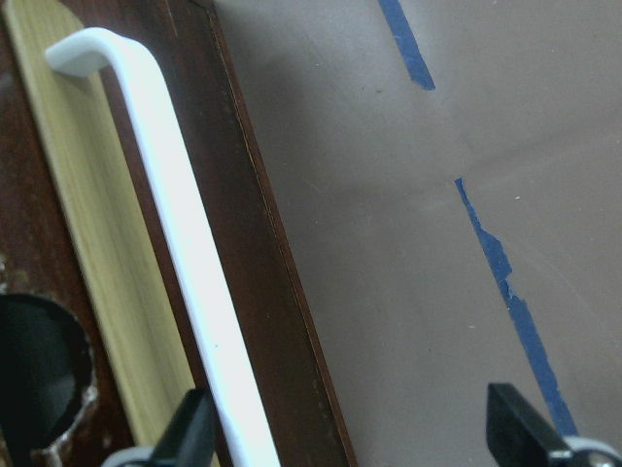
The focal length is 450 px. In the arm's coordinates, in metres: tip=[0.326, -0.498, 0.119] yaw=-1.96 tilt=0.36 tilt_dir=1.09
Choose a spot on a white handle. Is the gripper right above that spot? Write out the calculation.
White handle: pixel (93, 48)
Going straight down, the gripper lands at: (402, 313)
Gap right in the image ≈ -0.062 m
Gap up in the image ≈ 0.115 m
Image right, in the arm's axes = (cos(yaw), sin(yaw)) = (cos(-1.96), sin(-1.96)) = (-0.379, -0.925)
Image up, in the arm's axes = (-sin(yaw), cos(yaw)) = (0.925, -0.379)
Move = gap right · image right + gap up · image up = -0.062 · (-0.379, -0.925) + 0.115 · (0.925, -0.379) = (0.130, 0.014) m
Goal = tip + move = (0.326, -0.498) + (0.130, 0.014) = (0.456, -0.484) m
Distance to move = √(0.130² + 0.014²) = 0.131 m
Lined up (within 0.02 m)? 0.131 ≥ 0.02, so no
